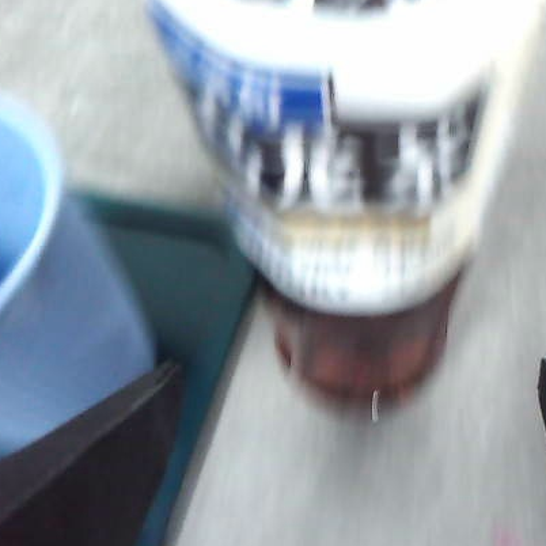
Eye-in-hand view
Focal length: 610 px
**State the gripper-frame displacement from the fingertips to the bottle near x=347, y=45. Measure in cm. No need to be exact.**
0 centimeters to the left, then 7 centimeters up, then 2 centimeters back.

